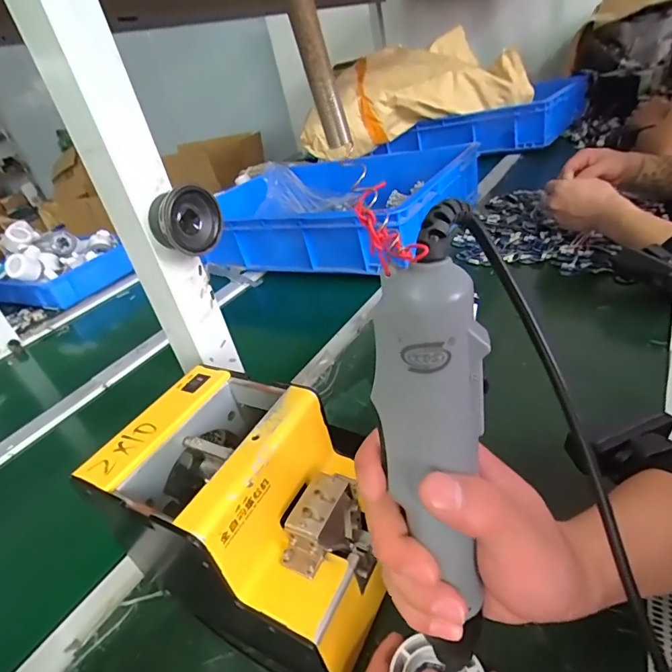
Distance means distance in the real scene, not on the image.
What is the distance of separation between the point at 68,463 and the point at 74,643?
0.79 metres

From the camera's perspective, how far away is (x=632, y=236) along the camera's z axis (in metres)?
0.63

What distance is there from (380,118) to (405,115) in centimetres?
8.9

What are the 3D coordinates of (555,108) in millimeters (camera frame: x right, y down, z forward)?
(611, -634, 1221)

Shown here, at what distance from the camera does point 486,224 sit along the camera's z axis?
85.0 cm

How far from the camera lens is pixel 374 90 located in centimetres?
127.1

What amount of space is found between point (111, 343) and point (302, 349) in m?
0.50

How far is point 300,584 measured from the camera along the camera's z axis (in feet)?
0.87

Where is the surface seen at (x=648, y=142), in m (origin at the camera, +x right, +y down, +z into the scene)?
(0.772, -0.479, 1.083)

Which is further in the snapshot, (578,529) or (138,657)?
(138,657)

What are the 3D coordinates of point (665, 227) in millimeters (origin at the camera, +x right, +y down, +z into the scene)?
(429, -141, 571)

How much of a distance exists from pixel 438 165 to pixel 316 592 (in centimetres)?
98.2

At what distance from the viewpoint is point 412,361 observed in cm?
16.0

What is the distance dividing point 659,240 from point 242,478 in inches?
24.68

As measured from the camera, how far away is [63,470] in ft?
3.31

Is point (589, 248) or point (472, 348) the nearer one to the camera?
point (472, 348)

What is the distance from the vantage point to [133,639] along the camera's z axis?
0.34m

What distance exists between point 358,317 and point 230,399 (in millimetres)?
330

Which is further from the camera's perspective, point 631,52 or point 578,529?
point 631,52

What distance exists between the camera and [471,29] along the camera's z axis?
75.70 inches

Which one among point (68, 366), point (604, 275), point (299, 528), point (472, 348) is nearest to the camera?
point (472, 348)

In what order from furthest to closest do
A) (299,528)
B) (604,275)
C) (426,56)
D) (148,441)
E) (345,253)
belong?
(426,56) > (345,253) > (604,275) > (148,441) > (299,528)

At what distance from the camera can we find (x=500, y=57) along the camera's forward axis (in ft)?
4.00
